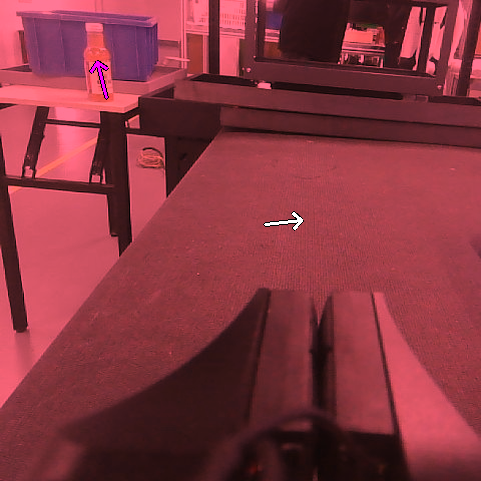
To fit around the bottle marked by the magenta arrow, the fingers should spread 6 cm.
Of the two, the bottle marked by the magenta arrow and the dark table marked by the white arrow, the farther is the bottle.
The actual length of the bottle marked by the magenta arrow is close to 19 cm.
